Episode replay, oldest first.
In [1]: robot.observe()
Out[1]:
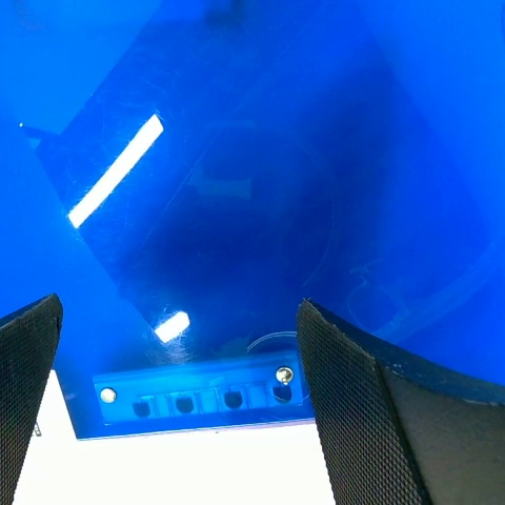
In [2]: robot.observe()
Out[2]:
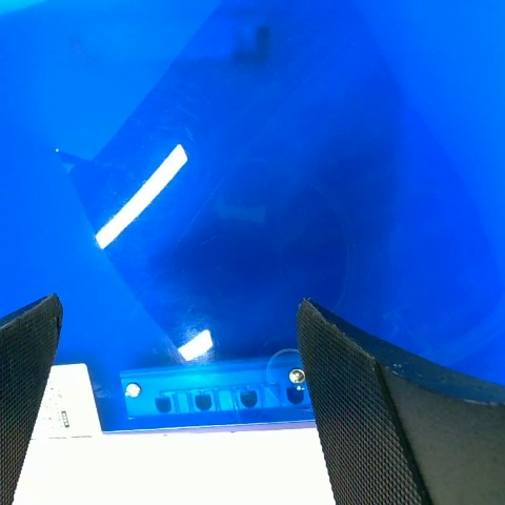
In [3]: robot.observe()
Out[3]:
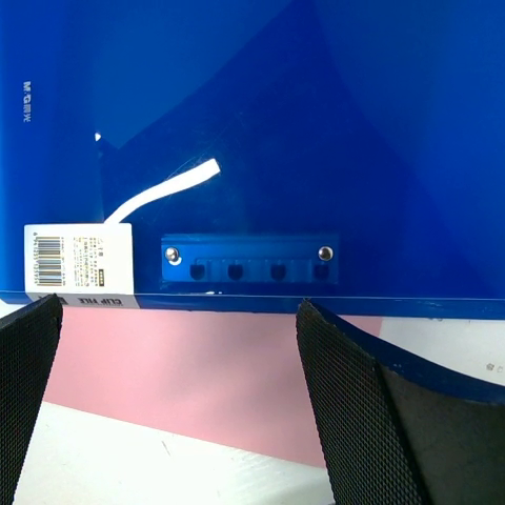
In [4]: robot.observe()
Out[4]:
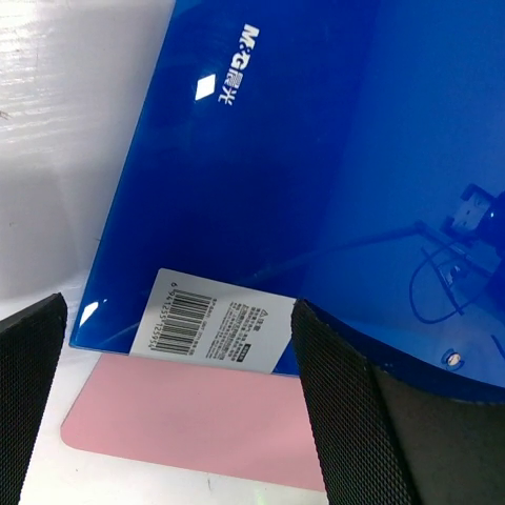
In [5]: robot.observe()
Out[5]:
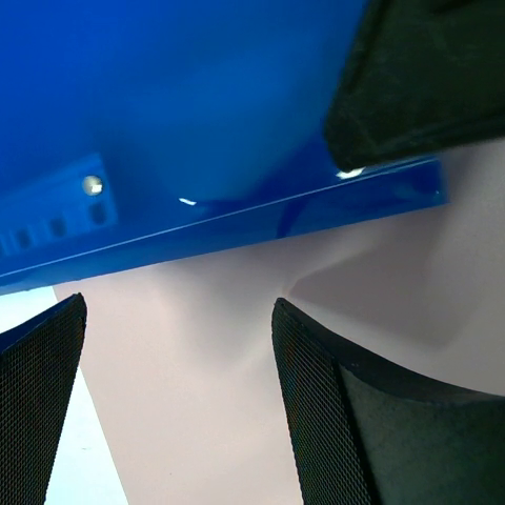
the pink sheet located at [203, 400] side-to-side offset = Right by 1.2 centimeters.
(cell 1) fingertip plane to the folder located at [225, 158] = 6.1 centimeters.
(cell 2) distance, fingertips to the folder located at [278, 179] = 8.4 centimeters.
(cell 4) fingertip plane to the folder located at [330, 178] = 4.8 centimeters.
